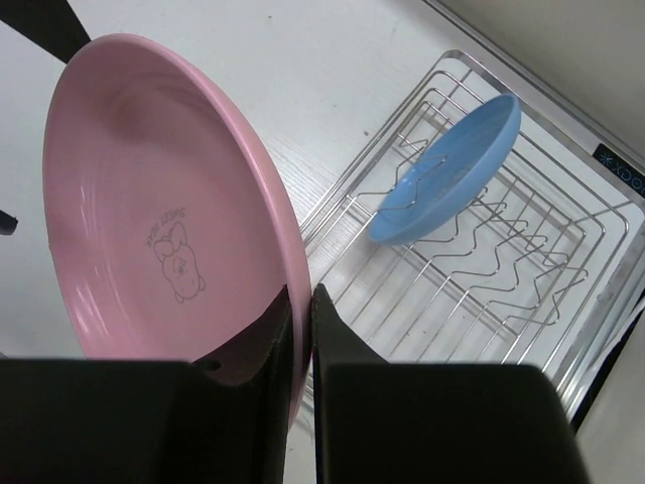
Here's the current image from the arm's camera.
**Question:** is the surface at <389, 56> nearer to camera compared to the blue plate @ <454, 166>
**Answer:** No

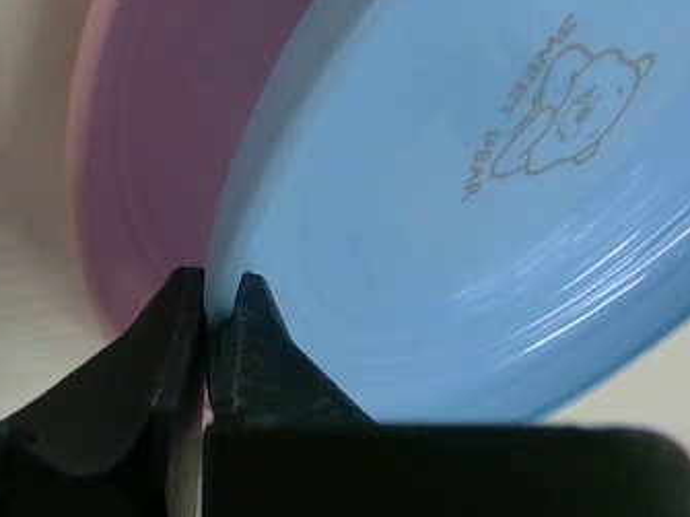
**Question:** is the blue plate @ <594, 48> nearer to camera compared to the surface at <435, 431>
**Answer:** No

